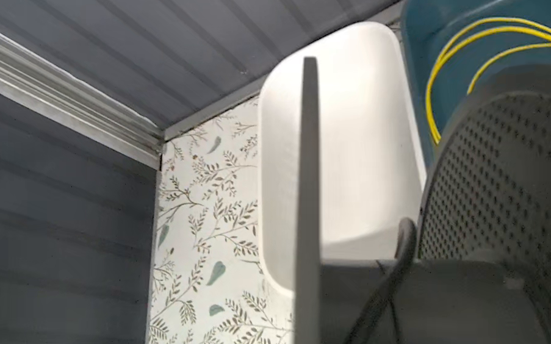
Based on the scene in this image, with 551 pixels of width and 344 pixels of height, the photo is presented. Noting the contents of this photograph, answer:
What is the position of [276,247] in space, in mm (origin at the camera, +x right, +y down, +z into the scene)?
(2, 67, 396)

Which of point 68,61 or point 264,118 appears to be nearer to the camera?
point 264,118

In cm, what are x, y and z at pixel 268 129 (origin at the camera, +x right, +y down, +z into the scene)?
(-0.6, -4.4, 44.7)

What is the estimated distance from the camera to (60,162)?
568 mm

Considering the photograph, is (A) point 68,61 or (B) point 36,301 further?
(A) point 68,61

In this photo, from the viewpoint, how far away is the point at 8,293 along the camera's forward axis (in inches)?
18.54

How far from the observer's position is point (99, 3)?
0.484 meters

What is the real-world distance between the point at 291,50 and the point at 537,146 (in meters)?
0.482

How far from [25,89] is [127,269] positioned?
0.259 meters

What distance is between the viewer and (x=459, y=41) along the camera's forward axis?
399 mm

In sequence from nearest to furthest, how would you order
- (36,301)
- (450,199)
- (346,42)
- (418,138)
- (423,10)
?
1. (450,199)
2. (418,138)
3. (423,10)
4. (346,42)
5. (36,301)

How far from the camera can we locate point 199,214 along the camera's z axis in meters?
0.545

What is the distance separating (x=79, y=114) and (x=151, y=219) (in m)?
0.182

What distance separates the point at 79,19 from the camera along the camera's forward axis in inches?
19.73

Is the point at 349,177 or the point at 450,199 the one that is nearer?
the point at 450,199

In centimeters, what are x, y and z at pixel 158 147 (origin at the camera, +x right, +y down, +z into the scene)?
(-18.8, -3.8, 68.4)

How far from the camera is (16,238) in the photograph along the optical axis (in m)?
0.493

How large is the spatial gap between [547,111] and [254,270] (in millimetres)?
392

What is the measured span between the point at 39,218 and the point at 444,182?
1.660 ft

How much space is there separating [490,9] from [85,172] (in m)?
0.540

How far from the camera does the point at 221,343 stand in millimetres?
456

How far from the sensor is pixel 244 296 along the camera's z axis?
18.07 inches

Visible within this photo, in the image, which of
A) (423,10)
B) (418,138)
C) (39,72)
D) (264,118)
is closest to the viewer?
(418,138)
